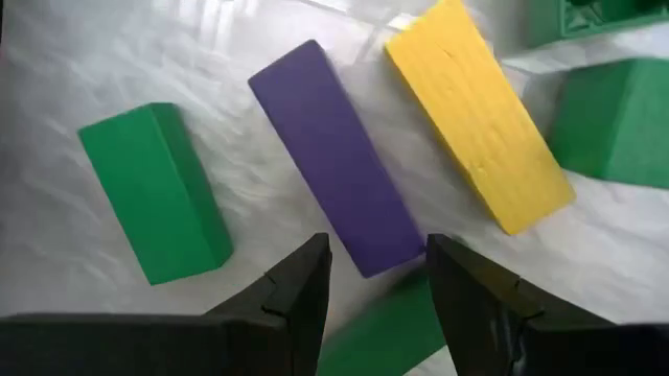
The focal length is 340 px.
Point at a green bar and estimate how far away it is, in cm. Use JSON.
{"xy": [391, 338], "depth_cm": 12.4}
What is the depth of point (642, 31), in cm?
10.7
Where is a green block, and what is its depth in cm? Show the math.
Pixel: (138, 146)
Opposite edges: (124, 114), (193, 274)
Size in pixels = √((193 - 124)² + (274 - 114)²) = 174 px
Actual size ≈ 6.0 cm
Depth = focal length · actual size / size in pixels = 340 · 6.0 / 174 = 11.7 cm
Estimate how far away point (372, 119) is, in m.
0.12
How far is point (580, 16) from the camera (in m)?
0.10
